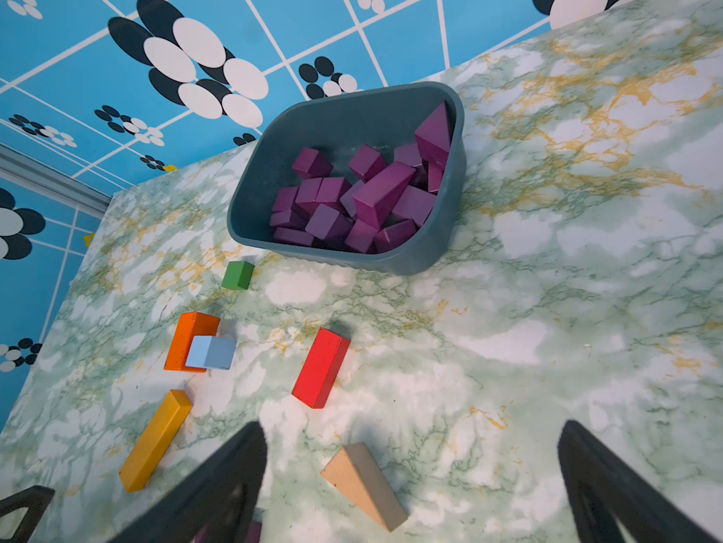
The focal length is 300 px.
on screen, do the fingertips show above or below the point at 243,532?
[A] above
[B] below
A
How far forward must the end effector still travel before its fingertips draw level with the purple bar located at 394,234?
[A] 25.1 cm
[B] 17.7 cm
B
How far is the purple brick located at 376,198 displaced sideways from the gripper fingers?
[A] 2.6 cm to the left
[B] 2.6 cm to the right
A
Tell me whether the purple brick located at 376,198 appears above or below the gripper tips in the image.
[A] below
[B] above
B
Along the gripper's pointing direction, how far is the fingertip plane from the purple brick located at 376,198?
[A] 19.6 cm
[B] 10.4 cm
A
